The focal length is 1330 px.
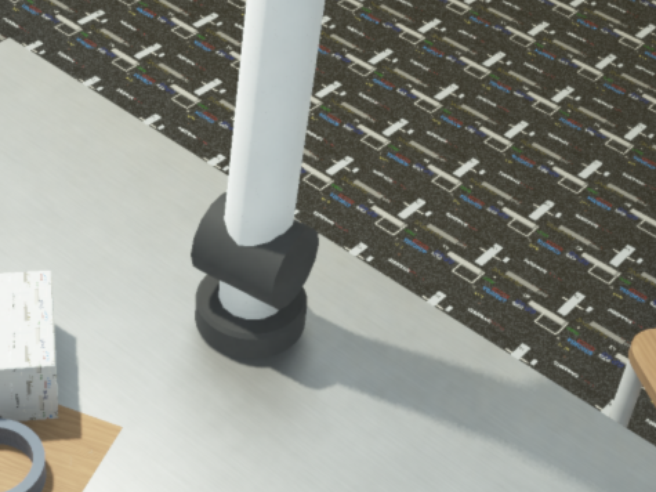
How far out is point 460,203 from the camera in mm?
2651

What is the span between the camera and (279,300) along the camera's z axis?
128.0 centimetres

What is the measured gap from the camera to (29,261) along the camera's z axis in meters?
1.397

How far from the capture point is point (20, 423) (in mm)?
1208
